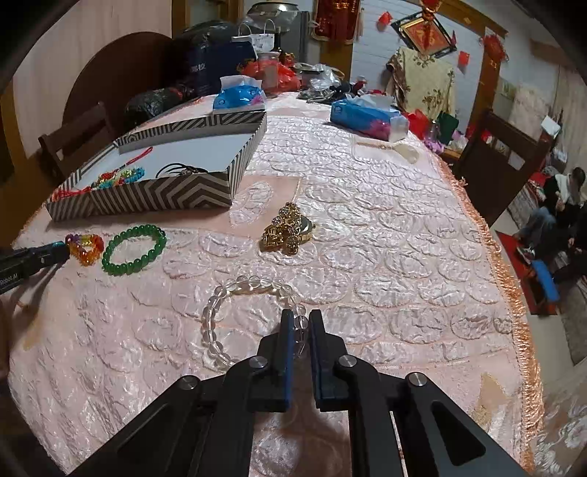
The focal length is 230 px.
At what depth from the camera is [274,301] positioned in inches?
5.36

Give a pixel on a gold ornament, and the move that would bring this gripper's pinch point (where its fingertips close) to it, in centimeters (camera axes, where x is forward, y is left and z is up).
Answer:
(288,229), offset (3.5, 0.6, 5.9)

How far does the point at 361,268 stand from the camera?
0.155 meters

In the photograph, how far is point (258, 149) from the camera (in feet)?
0.951

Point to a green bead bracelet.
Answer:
(134,250)

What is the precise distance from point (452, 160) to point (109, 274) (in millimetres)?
2076

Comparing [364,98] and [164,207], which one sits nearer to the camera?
[164,207]

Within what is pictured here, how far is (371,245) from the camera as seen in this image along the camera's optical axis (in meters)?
0.170

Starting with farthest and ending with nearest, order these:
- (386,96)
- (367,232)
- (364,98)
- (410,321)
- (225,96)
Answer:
(225,96) > (364,98) > (386,96) > (367,232) > (410,321)

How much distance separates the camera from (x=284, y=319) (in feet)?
0.367

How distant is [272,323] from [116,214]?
8.61 inches

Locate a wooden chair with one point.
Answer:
(73, 138)

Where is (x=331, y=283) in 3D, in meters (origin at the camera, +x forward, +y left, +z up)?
(0.146, -0.024, -0.015)

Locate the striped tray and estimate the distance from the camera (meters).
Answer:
[147,200], 0.182 meters

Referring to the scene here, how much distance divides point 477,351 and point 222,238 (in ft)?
0.685

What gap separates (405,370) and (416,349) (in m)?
0.016

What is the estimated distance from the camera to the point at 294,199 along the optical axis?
0.206 metres

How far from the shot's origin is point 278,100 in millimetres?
560

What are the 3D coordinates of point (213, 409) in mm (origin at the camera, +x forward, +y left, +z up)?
(55, 25, -45)

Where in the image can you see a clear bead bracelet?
[235,290]

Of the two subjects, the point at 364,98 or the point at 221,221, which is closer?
the point at 221,221

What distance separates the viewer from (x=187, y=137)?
331 millimetres
